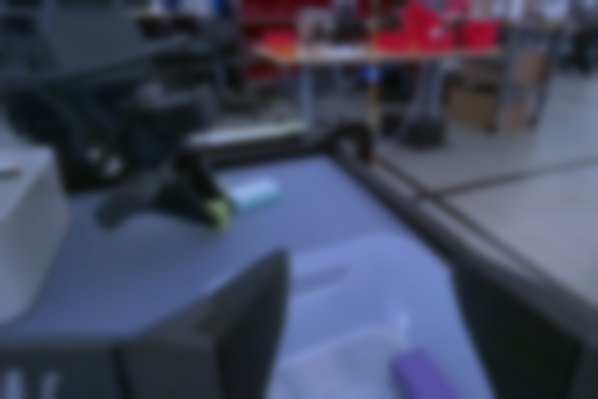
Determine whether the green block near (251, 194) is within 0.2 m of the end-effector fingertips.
No.
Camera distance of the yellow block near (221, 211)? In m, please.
Roughly 0.393 m.
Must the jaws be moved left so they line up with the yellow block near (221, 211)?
Yes.
